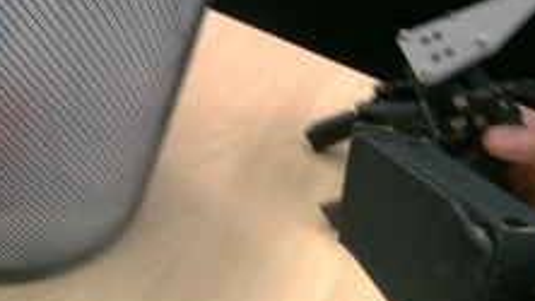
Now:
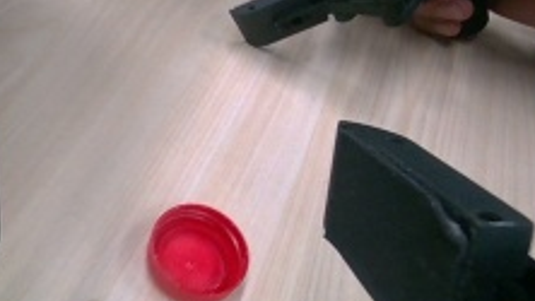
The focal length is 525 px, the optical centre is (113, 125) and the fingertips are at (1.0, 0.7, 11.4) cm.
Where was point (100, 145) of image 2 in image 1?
out of view
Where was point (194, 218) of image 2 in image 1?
out of view
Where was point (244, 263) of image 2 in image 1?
out of view
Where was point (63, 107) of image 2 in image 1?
[209, 272]
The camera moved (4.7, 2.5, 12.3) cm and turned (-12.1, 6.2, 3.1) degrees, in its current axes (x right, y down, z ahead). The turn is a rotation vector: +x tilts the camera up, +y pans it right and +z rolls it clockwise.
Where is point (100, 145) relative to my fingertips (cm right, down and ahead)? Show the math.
Same point in image 1: out of view, so can't triangulate
Depth by eye ≈ 20.5 cm
Right of the camera = (x − centre x) × depth / focal length = (100 − 113) × 20.5 / 525 = -0.5 cm
Down from the camera = (y − centre y) × depth / focal length = (145 − 125) × 20.5 / 525 = 0.8 cm
Offset = (right, down, depth) − fingertips = (-0.5, 0.8, 20.5) − (1.0, 0.7, 11.4) = (-1.5, 0.1, 9.1) cm
Would closing now pinch that exact spot? no
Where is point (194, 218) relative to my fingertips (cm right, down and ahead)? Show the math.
Same point in image 1: out of view, so can't triangulate
Depth by eye ≈ 18.3 cm
Right of the camera = (x − centre x) × depth / focal length = (194 − 113) × 18.3 / 525 = 2.8 cm
Down from the camera = (y − centre y) × depth / focal length = (218 − 125) × 18.3 / 525 = 3.2 cm
Offset = (right, down, depth) − fingertips = (2.8, 3.2, 18.3) − (1.0, 0.7, 11.4) = (1.8, 2.5, 6.9) cm
Would closing now pinch that exact spot? no
